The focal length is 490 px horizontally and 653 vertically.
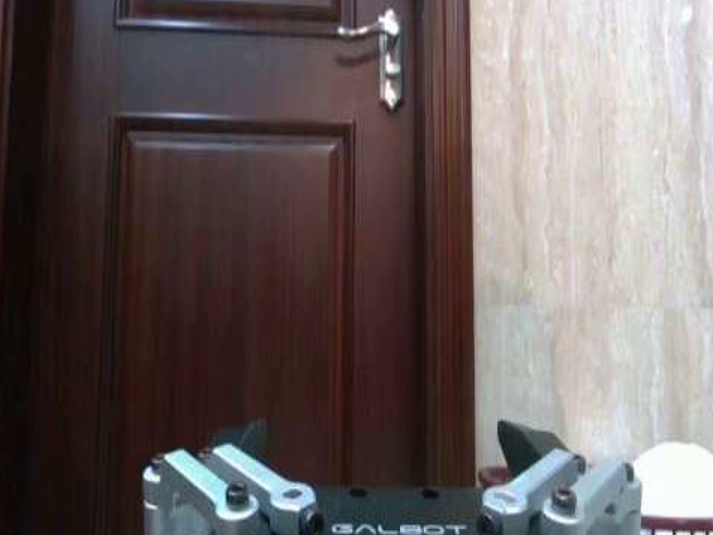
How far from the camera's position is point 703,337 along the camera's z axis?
82.2 centimetres

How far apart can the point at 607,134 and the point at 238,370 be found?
0.72 meters

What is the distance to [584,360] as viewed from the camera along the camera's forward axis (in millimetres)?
806

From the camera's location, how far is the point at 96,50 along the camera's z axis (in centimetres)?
89.5

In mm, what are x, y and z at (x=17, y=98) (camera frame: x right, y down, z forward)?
(-562, -210, 805)

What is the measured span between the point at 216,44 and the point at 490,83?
1.659 feet

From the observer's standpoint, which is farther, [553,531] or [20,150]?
[20,150]

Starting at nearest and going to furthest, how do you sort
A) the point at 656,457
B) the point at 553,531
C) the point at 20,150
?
the point at 553,531, the point at 656,457, the point at 20,150

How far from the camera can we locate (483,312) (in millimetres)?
804

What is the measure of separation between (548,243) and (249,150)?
0.55 m

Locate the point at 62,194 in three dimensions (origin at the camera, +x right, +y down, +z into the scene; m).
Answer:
(-0.525, -0.098, 0.868)

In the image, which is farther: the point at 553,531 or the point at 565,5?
the point at 565,5

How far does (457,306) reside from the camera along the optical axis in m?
0.78

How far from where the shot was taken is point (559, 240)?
2.705ft

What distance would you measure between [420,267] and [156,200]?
1.586 ft

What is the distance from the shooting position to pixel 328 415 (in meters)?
0.87

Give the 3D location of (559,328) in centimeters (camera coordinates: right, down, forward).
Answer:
(33.9, 7.7, 80.9)

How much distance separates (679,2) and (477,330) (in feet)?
1.96

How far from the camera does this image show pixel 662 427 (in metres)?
0.80

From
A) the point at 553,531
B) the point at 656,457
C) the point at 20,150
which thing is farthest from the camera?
the point at 20,150

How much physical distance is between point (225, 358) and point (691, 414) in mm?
801

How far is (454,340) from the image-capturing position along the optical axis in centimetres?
77.5

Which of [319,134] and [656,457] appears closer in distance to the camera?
[656,457]
